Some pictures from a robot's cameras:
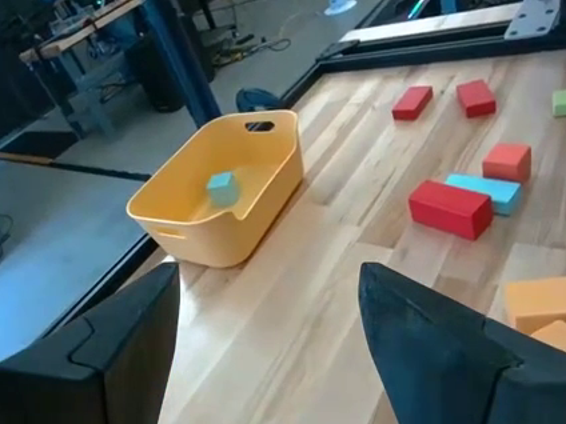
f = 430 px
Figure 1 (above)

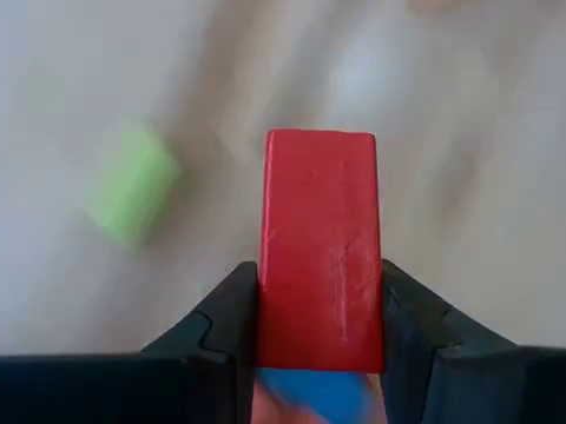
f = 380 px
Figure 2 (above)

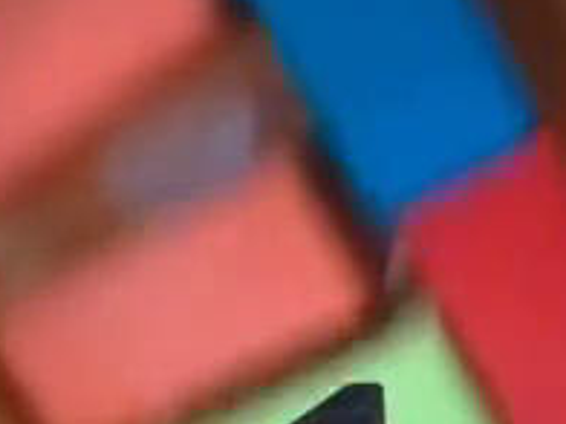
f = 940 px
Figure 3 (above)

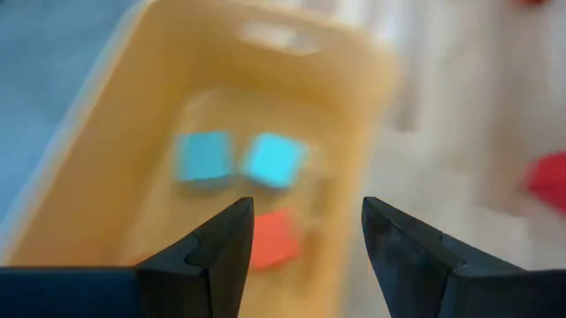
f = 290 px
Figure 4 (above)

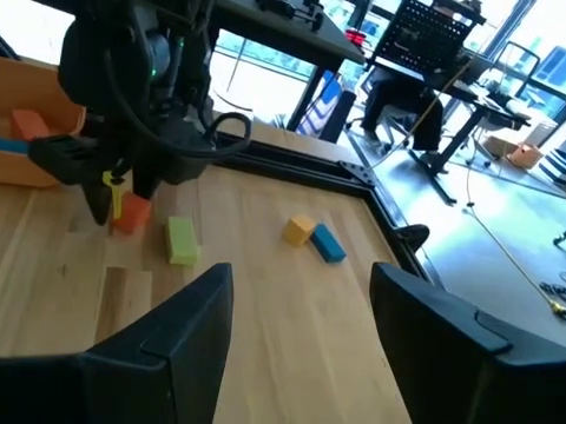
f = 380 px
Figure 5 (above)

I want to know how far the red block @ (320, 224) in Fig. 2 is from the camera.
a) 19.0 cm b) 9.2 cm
b) 9.2 cm
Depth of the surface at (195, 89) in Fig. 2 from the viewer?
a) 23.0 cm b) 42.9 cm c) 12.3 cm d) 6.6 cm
a) 23.0 cm
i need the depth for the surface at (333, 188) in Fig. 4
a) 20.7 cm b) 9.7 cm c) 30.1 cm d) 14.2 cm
a) 20.7 cm
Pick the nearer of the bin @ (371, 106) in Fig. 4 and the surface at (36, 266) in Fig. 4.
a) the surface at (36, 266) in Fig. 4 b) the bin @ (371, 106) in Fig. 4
a) the surface at (36, 266) in Fig. 4
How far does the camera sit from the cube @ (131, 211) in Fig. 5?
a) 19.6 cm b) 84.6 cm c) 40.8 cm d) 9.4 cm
c) 40.8 cm
